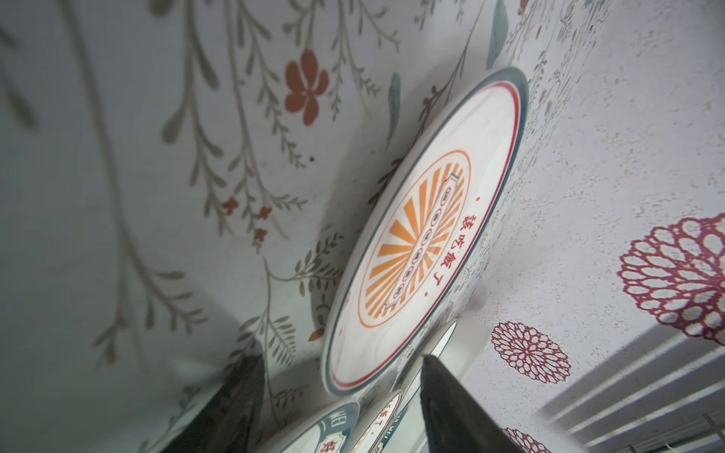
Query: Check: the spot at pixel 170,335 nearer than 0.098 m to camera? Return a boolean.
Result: true
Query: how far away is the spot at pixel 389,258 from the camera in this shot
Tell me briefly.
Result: Maybe 0.118 m.
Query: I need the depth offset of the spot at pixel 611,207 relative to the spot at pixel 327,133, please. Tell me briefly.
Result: The gap is 0.338 m.
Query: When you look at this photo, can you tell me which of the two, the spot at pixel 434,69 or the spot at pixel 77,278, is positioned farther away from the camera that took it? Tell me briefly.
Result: The spot at pixel 434,69 is deeper.
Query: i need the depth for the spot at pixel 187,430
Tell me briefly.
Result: About 0.059 m.
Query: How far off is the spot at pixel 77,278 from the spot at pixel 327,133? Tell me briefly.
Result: About 0.061 m.
